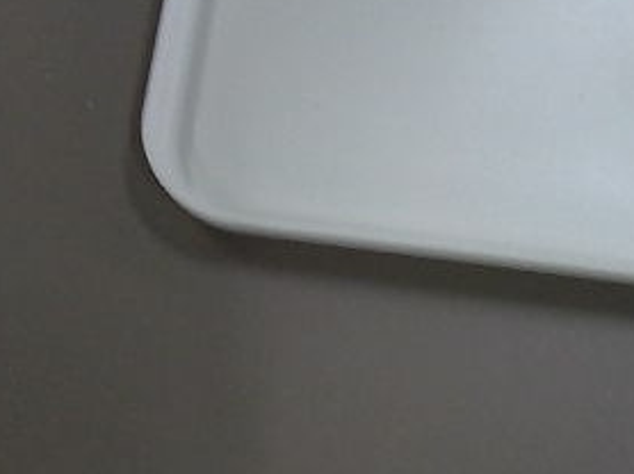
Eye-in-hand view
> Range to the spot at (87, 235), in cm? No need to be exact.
34 centimetres from the camera.
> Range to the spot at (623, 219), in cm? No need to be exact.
35 centimetres from the camera.
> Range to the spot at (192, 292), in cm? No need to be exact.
33 centimetres from the camera.
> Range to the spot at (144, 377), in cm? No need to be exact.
32 centimetres from the camera.
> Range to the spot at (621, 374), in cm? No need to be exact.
33 centimetres from the camera.
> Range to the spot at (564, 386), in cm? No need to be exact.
33 centimetres from the camera.
